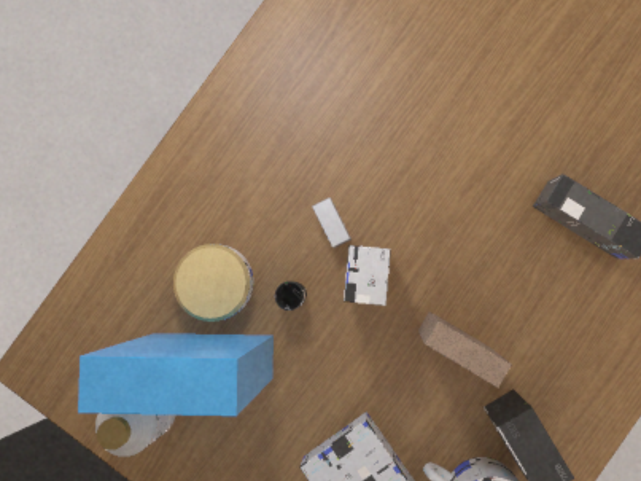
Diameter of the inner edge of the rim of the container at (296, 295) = 29 mm
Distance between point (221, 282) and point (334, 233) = 135 mm
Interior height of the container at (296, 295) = 42 mm
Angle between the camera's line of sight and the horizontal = 85°
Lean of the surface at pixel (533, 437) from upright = 90°
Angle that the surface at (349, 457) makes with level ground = 0°
